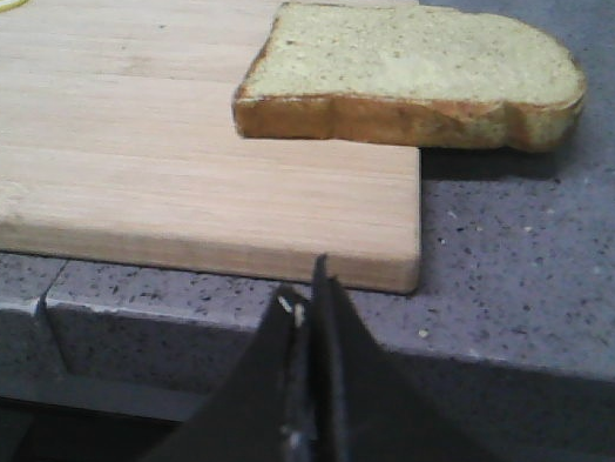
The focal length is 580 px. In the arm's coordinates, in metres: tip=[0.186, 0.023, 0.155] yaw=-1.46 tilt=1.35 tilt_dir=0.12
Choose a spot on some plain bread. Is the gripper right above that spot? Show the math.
Plain bread: pixel (419, 72)
Going straight down, the gripper lands at: (320, 460)
Error right in the picture ~ 0.049 m
Error up in the picture ~ 0.149 m
Picture right, in the arm's axes = (cos(yaw), sin(yaw)) = (cos(-1.46), sin(-1.46)) = (0.111, -0.994)
Picture up, in the arm's axes = (-sin(yaw), cos(yaw)) = (0.994, 0.111)
Move = error right * picture right + error up * picture up = 0.049 * (0.111, -0.994) + 0.149 * (0.994, 0.111) = (0.154, -0.032) m
Target = tip + move = (0.186, 0.023) + (0.154, -0.032) = (0.340, -0.009) m
Length of the move = sqrt(0.154**2 + (-0.032)**2) = 0.157 m
Lined up (within 0.02 m)? 0.157 >= 0.02, so no
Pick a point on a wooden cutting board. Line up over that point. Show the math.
Wooden cutting board: pixel (139, 136)
Going straight down, the gripper lands at: (320, 460)
Error right in the picture ~ -0.069 m
Error up in the picture ~ 0.127 m
Picture right, in the arm's axes = (cos(yaw), sin(yaw)) = (cos(-1.46), sin(-1.46)) = (0.111, -0.994)
Picture up, in the arm's axes = (-sin(yaw), cos(yaw)) = (0.994, 0.111)
Move = error right * picture right + error up * picture up = -0.069 * (0.111, -0.994) + 0.127 * (0.994, 0.111) = (0.119, 0.083) m
Target = tip + move = (0.186, 0.023) + (0.119, 0.083) = (0.305, 0.106) m
Length of the move = sqrt(0.119**2 + 0.083**2) = 0.145 m
Lined up before moving (within 0.02 m)? 0.145 >= 0.02, so no
